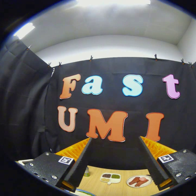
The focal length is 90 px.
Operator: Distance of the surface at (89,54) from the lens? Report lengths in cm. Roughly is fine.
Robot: about 147 centimeters
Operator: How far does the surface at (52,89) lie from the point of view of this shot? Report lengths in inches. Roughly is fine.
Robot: about 48 inches
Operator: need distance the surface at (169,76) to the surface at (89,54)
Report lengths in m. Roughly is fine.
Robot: about 1.37 meters
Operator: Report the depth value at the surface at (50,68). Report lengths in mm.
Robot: about 1360 millimeters
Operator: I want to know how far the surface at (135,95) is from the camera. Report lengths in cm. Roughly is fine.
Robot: about 76 centimeters
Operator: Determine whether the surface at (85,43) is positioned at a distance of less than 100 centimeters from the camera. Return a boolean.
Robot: false
